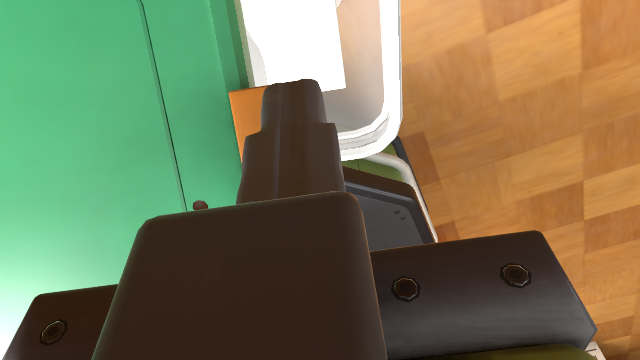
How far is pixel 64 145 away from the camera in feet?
0.571

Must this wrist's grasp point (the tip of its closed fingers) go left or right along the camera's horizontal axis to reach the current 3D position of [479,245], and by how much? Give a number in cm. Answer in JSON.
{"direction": "right", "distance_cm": 3.6}

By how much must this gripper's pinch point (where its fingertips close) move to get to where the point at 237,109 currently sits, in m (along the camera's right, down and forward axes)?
(-0.024, -0.003, 0.007)

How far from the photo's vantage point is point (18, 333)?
7.3 centimetres

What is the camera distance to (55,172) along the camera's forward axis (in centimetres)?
17.6

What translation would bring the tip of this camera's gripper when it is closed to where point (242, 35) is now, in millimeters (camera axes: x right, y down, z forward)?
(-24, -36, 19)

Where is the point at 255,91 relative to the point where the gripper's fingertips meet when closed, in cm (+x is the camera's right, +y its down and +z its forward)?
(-1.7, -0.9, 0.6)

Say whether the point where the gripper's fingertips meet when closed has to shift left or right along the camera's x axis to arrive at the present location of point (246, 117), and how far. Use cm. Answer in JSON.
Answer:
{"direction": "left", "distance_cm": 2.0}

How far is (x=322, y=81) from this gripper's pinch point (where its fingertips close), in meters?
0.283

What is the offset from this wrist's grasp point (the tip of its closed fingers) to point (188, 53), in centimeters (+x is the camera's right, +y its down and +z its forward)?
(-4.4, -2.5, 0.9)

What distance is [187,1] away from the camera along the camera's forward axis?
0.531 ft

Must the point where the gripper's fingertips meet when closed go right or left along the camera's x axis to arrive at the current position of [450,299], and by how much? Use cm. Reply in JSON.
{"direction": "right", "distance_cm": 2.9}

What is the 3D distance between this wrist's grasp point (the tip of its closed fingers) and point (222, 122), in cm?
3.4

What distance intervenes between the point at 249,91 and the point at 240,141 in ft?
0.065

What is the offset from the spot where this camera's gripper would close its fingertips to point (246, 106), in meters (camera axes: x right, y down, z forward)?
(-0.020, -0.004, 0.007)

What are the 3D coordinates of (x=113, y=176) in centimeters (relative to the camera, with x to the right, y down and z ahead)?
(-8.7, -0.1, 17.6)

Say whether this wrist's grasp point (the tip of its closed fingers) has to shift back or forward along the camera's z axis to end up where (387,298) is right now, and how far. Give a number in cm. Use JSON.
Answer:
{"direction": "back", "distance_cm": 8.8}

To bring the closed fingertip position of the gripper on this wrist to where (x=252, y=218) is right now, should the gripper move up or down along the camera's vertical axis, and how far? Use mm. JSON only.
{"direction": "down", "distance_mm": 30}
